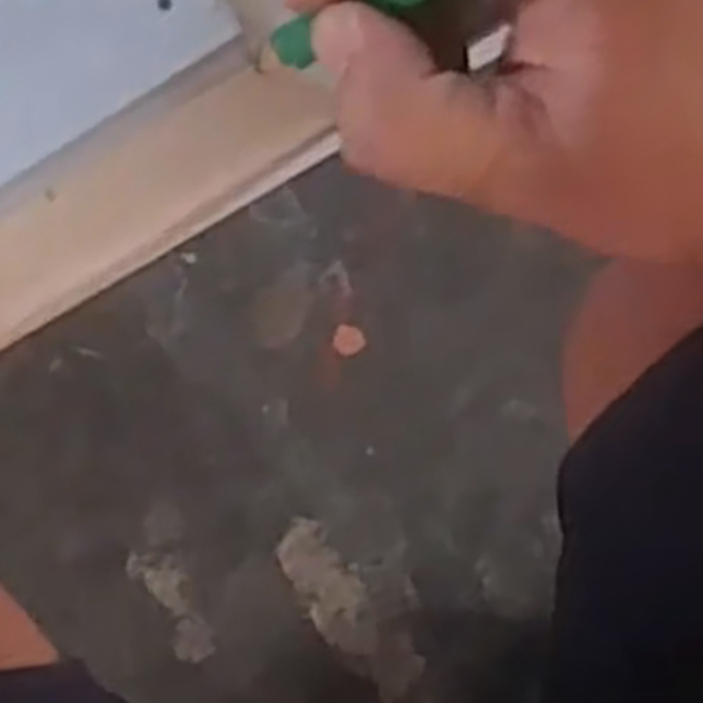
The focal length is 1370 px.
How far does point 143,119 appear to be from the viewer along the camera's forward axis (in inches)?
13.37

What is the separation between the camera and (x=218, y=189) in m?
0.343

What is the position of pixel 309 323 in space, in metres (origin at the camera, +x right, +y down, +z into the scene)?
(-0.028, -0.018, 0.900)

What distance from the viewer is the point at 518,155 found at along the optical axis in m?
0.285

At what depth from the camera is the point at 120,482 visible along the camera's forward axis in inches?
35.07

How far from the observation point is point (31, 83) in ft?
1.055

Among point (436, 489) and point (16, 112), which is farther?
point (436, 489)

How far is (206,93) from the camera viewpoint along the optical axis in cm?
33.9

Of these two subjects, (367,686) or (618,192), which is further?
(367,686)

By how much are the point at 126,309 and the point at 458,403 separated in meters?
0.224

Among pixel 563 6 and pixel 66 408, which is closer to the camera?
pixel 563 6

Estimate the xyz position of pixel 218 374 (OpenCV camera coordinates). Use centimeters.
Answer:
(-8.7, 1.5, 89.7)

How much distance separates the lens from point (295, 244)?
898 millimetres

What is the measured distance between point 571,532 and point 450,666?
0.307 m

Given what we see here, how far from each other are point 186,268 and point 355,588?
0.238 meters

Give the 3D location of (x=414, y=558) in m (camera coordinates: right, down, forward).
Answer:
(0.041, 0.135, 0.897)

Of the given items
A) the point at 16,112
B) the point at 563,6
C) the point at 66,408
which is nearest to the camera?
the point at 563,6

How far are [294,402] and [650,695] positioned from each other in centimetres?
37.4

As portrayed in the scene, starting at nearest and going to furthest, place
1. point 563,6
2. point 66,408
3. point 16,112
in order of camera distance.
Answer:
point 563,6 < point 16,112 < point 66,408

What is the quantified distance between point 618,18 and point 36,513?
2.268ft

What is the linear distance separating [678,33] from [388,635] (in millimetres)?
675

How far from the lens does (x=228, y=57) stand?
33.7 centimetres

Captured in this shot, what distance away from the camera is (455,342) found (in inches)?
34.95
